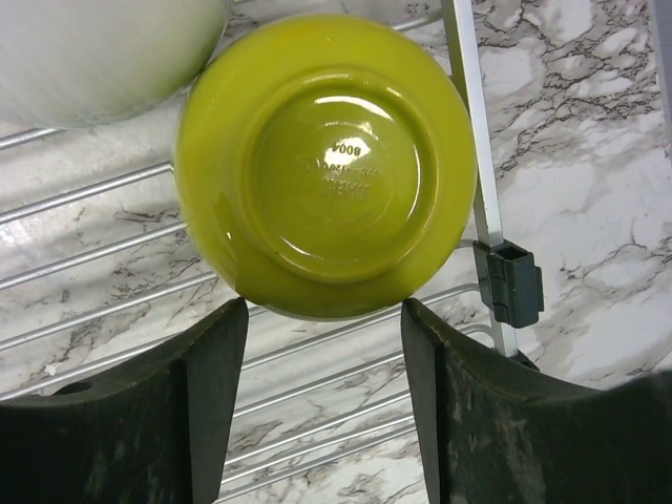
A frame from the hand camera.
the spot at pixel (426, 35) compared to the lime green bowl seen at (326, 163), nearer: lime green bowl seen at (326, 163)
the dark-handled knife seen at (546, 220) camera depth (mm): Can't see any dark-handled knife.
direct distance the spot at pixel (128, 60)–the spot at pixel (204, 211) (mm): 43
the spot at pixel (127, 404) camera range (mm): 68
